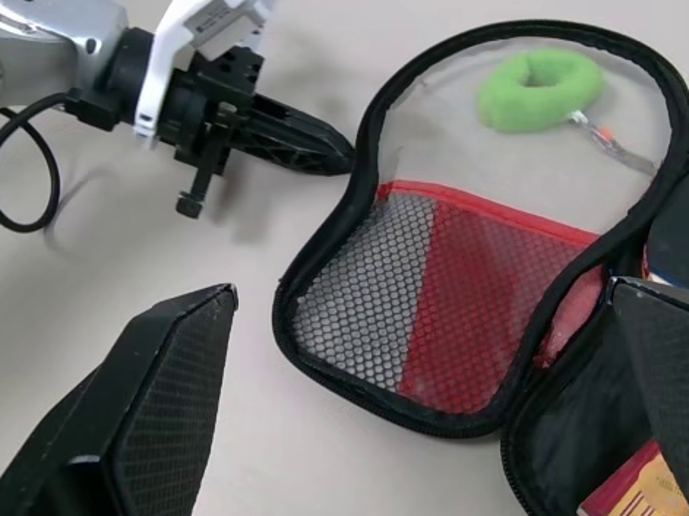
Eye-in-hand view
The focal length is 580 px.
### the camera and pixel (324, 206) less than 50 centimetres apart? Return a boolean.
true

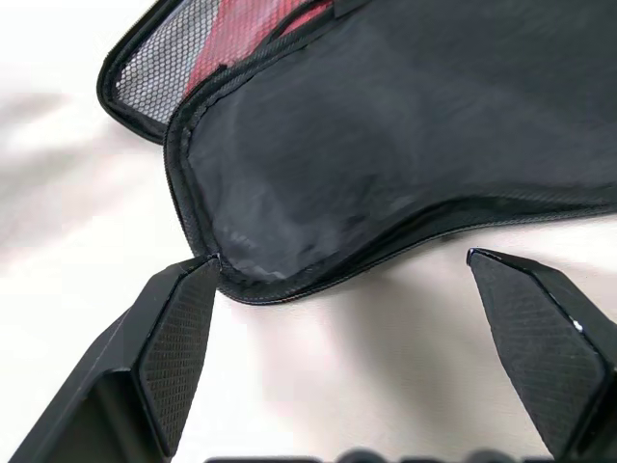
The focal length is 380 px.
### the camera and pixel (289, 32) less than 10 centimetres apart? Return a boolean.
false

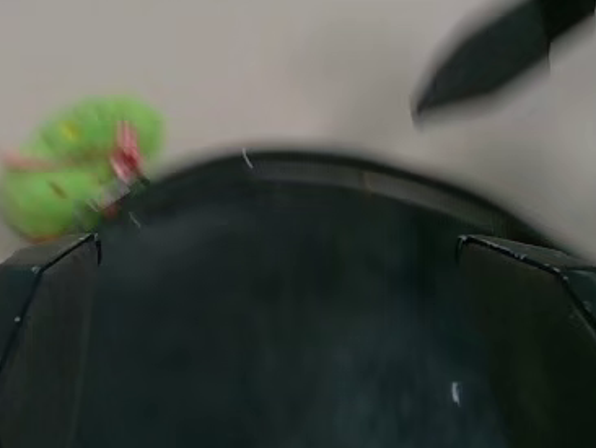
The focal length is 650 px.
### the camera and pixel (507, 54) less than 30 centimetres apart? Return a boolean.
true

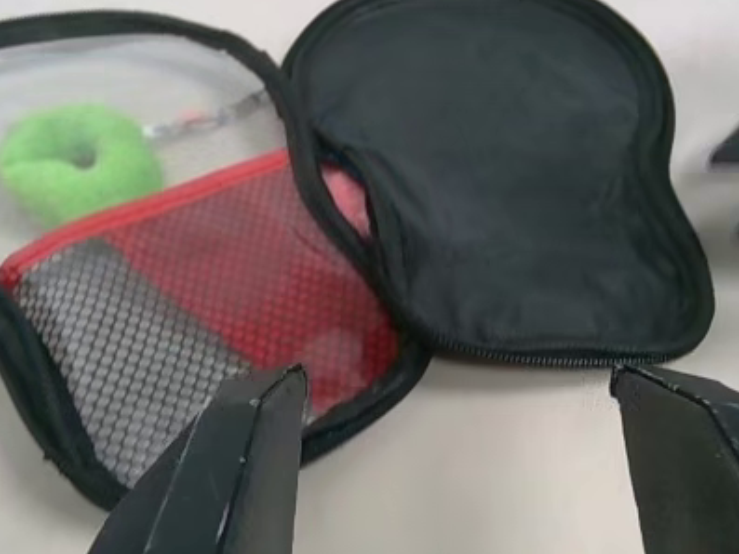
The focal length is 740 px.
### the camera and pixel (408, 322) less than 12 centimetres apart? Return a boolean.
false

